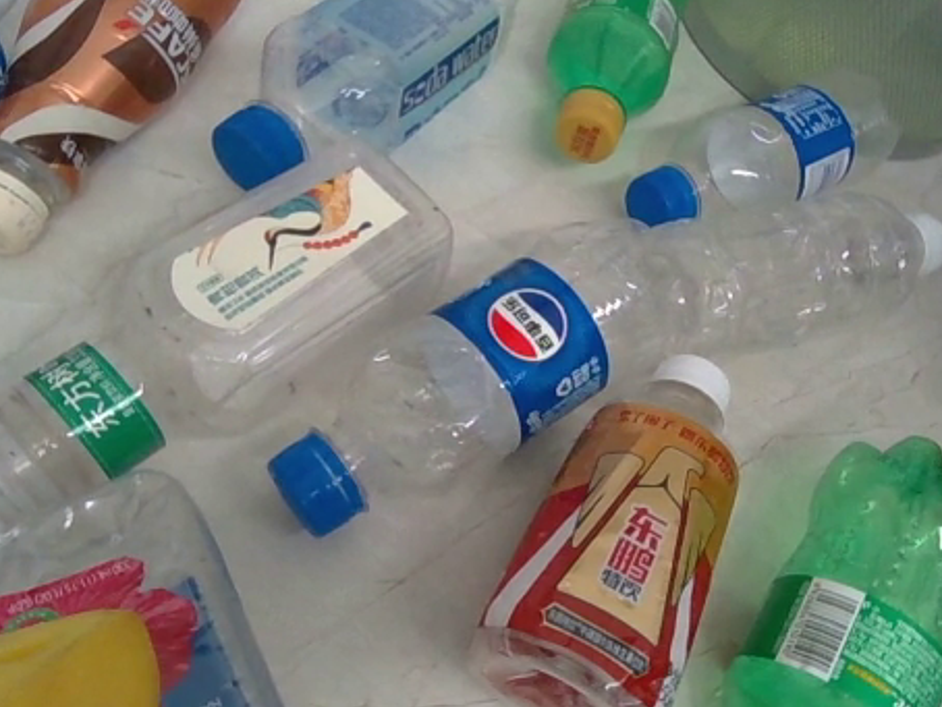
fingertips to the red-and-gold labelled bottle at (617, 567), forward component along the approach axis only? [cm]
11 centimeters
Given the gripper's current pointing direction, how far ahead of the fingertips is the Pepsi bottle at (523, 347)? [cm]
17 centimeters
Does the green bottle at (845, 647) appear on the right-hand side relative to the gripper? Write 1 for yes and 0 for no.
1
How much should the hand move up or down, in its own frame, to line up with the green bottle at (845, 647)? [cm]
11 centimeters down
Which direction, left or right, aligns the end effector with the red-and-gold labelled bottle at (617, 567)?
right
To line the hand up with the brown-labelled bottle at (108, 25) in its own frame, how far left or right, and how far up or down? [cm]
16 centimeters to the left, 5 centimeters up
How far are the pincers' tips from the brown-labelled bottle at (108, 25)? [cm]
30 centimeters
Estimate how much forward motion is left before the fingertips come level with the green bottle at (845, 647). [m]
0.11 meters
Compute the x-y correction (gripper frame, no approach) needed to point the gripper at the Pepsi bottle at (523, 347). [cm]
1 centimeter to the left, 4 centimeters down
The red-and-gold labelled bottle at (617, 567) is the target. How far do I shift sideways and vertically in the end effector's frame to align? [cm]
2 centimeters to the right, 8 centimeters down
